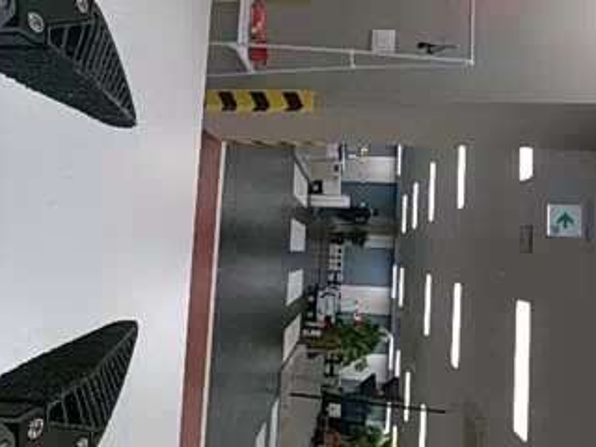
Depth ordering question: the spot at (427, 367) in front of the spot at (386, 155) relative to the camera?
Answer:
Yes
Guess how far the spot at (298, 311) is from the lens. Report lengths in meters.
Answer:
8.15 m
Judging from the image, how far is the spot at (250, 54) from the spot at (427, 367), in meters?
Answer:
7.86 m
How much further away from here is the spot at (537, 203) than the spot at (250, 54), in meters?
Answer:
1.65 m
Of the spot at (386, 28) and the spot at (451, 289), which sits deeper in the scene?
Answer:
The spot at (451, 289)
I want to know how far the spot at (451, 289) is from the spot at (386, 28). Report lengths in meters.
Answer:
5.45 m
